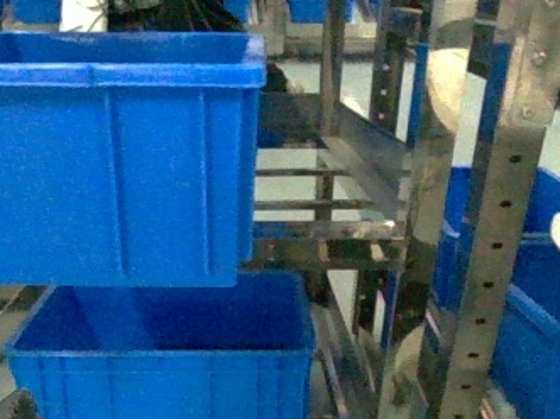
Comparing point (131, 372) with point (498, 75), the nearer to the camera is point (498, 75).
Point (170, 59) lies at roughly 0.912 meters from the camera.
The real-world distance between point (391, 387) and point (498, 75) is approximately 0.362 meters.
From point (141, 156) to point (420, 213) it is 0.313 meters.
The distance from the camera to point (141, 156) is 0.491 meters.
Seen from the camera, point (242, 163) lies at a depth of 0.510 meters.
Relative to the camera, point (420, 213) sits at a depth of 0.688 meters.
